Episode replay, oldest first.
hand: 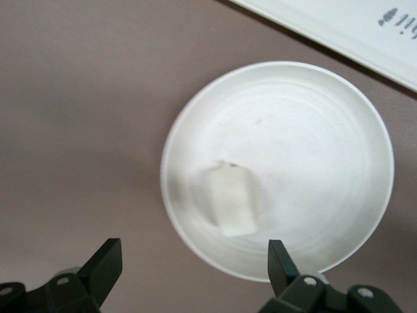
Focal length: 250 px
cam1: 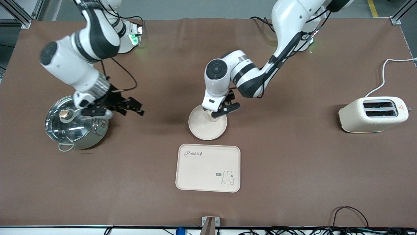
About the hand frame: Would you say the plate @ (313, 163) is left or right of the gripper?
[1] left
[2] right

2

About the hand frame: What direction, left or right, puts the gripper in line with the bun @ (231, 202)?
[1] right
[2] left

1

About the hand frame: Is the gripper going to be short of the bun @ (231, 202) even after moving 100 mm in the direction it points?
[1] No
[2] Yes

1

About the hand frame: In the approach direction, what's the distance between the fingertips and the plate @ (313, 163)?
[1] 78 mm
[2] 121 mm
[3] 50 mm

1

